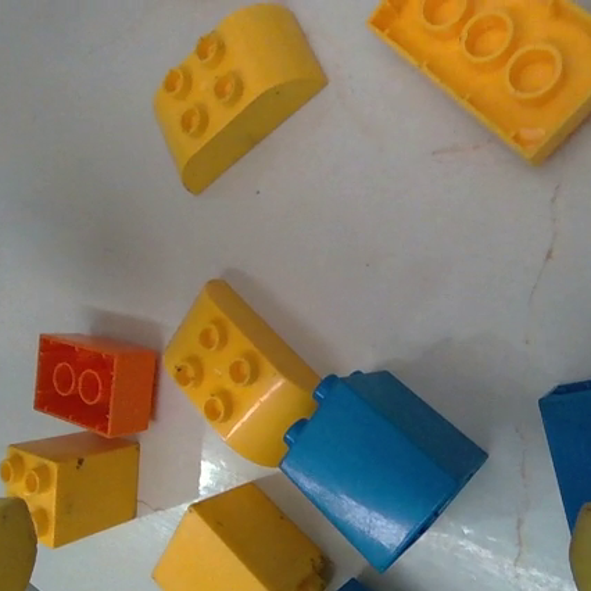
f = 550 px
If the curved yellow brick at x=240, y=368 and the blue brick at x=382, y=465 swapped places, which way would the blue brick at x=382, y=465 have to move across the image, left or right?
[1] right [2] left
2
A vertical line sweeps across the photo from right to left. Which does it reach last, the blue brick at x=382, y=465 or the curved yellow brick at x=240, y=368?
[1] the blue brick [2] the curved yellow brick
2
